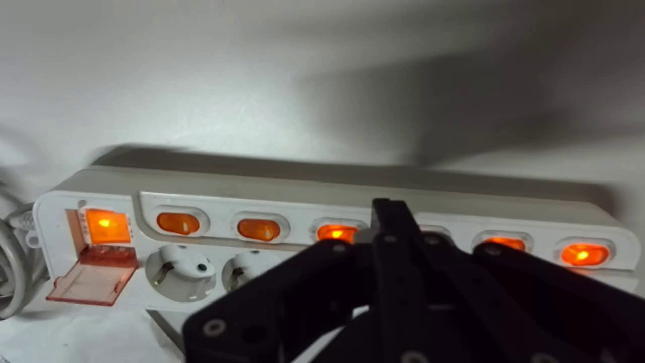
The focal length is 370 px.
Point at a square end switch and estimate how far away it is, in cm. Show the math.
Pixel: (107, 225)
Edge pixels: (85, 226), (129, 226)
Apparent size = 129 − 85 = 44 px
True size ≈ 2.3 cm
Distance = focal length × true size / apparent size = 370 × 2.3 / 44 = 19.3 cm
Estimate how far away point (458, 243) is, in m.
0.192
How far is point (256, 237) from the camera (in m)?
0.193
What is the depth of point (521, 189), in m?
0.214
